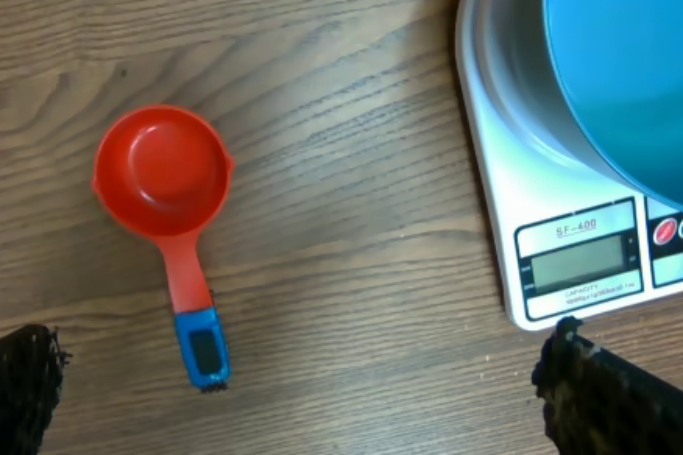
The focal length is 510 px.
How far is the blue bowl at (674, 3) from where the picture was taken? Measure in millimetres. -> It's 240 millimetres away.
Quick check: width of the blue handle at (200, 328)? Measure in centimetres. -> Just about 2.2 centimetres.
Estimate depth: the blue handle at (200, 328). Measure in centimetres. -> About 25.9 centimetres from the camera.
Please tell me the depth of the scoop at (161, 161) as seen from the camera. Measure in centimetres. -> Approximately 26.3 centimetres.
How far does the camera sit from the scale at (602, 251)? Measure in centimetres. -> Its depth is about 26.9 centimetres.
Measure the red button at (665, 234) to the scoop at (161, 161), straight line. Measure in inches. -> Straight line: 10.7 inches.
